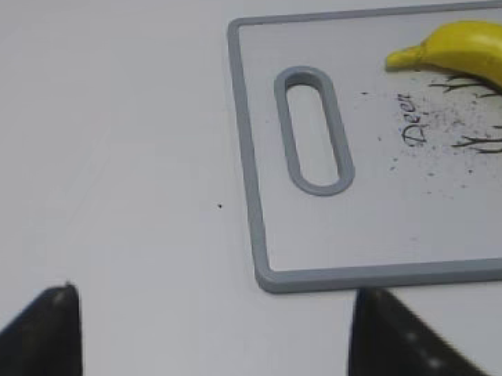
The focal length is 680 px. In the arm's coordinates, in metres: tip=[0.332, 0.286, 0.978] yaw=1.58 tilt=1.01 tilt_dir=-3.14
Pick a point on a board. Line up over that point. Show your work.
Board: at (310, 261)
Where the gripper would land: below the image
Gap right in the image ≈ 0.057 m
Gap up in the image ≈ 0.134 m
Image right, in the arm's axes = (cos(yaw), sin(yaw)) = (cos(1.58), sin(1.58)) = (-0.009, 1.000)
Image up, in the arm's axes = (-sin(yaw), cos(yaw)) = (-1.000, -0.009)
Move = gap right × image right + gap up × image up = 0.057 × (-0.009, 1.000) + 0.134 × (-1.000, -0.009) = (-0.135, 0.056) m
Target = tip + move = (0.332, 0.286) + (-0.135, 0.056) = (0.197, 0.342) m
Length of the move = √((-0.135)² + 0.056²) = 0.146 m
Lined up already (within 0.02 m)? 0.146 ≥ 0.02, so no
